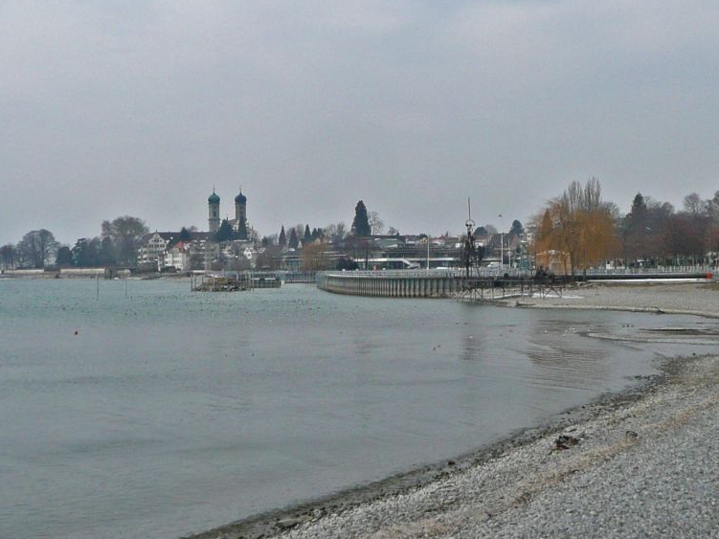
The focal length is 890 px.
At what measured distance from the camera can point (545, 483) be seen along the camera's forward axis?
11896mm

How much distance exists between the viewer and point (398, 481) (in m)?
14.1

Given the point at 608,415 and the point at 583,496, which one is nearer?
the point at 583,496

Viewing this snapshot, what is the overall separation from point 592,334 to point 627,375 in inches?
590

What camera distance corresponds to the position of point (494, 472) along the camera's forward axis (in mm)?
13593

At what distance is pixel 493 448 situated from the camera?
643 inches

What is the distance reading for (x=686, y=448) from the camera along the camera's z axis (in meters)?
13.2

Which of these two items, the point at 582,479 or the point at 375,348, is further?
the point at 375,348

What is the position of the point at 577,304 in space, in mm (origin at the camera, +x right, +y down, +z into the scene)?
(16006, 2615, 65352)

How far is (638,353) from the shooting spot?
32.7 metres

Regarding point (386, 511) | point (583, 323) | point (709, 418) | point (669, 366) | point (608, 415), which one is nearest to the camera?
point (386, 511)

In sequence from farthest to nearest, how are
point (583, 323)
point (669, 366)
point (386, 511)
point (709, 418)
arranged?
point (583, 323), point (669, 366), point (709, 418), point (386, 511)

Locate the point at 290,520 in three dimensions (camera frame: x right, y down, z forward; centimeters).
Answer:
(-93, 339, 1187)

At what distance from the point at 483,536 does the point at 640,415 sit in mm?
9677

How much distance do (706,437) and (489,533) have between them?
6.22 metres

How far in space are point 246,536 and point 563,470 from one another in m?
4.66

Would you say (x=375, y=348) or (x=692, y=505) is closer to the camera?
(x=692, y=505)

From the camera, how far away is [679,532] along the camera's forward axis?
870 cm

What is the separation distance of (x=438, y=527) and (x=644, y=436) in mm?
6190

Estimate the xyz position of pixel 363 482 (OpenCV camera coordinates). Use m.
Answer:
(0.06, 3.40, 14.11)

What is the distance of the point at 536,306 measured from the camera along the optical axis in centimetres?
6685

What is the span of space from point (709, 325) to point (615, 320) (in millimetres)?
7016

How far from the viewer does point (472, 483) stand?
1291 centimetres
